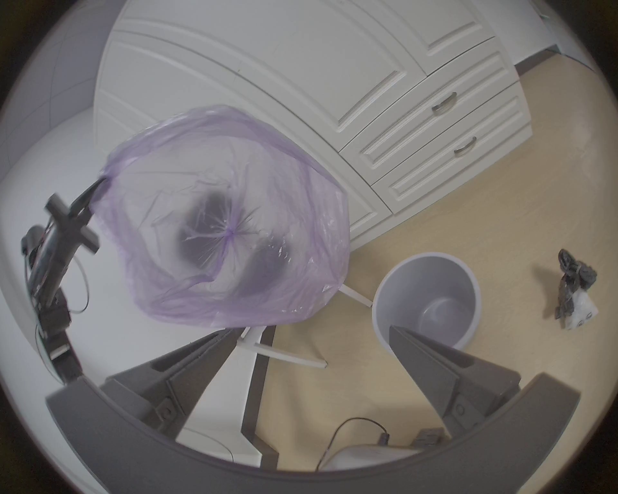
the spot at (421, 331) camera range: 0.423 m
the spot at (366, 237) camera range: 0.830 m
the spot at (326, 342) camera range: 0.711 m
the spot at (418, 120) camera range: 0.397 m
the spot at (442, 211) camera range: 0.569 m
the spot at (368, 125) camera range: 0.448 m
